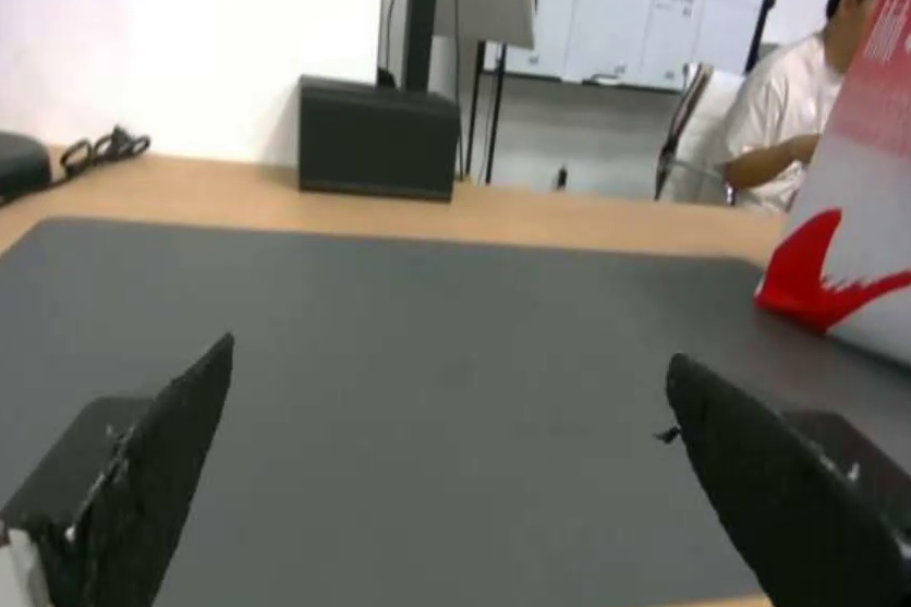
- the depth at the bag?
- roughly 45.2 centimetres
- longest dimension the black box
- roughly 19.6 centimetres
- Now find how far the bag @ (849,270) is from the black box @ (369,140).
- roughly 49.3 centimetres
- Estimate depth: the black box.
- roughly 65.1 centimetres
